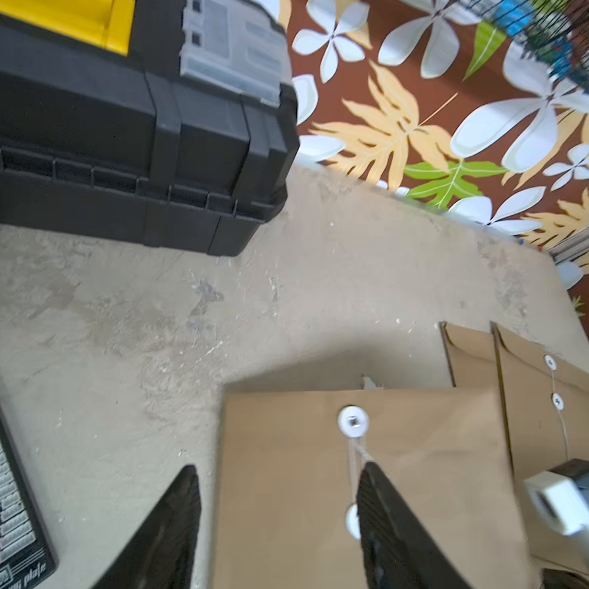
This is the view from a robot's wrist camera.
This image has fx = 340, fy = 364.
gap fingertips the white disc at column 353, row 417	18.2 cm
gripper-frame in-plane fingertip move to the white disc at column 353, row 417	5.4 cm to the right, 11.3 cm down
